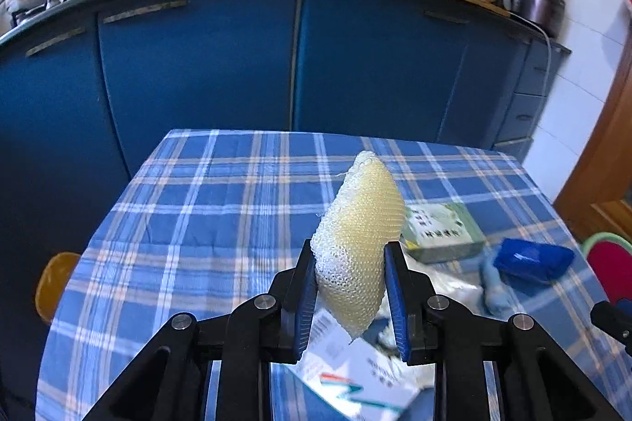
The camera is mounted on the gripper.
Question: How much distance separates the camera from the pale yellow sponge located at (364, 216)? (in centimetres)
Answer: About 11.7 cm

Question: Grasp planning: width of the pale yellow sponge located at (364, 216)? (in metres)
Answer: About 0.028 m

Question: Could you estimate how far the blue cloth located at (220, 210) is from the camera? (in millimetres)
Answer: About 260 mm

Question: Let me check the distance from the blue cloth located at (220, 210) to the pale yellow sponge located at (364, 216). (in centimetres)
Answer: About 20.1 cm

